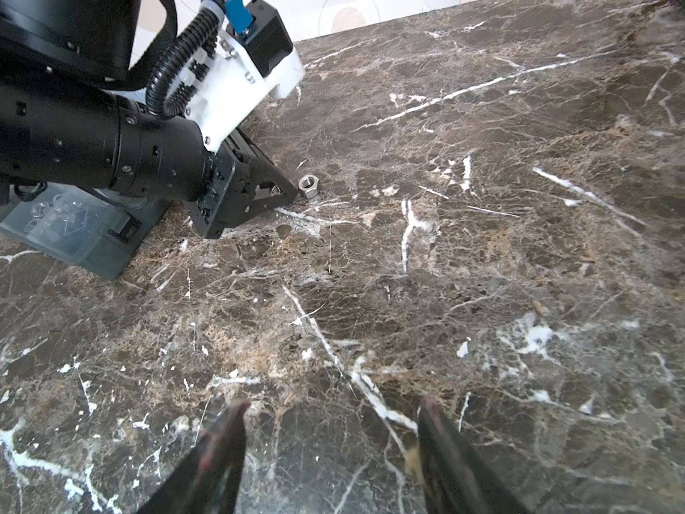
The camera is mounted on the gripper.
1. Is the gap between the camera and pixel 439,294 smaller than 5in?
no
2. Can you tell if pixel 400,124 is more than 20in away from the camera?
no
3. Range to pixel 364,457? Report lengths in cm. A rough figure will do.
19cm, roughly.
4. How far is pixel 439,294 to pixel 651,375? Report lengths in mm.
Close to 124mm.
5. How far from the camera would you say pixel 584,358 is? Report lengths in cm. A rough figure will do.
Its depth is about 19cm.
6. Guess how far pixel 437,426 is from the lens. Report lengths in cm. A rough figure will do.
Around 8cm.
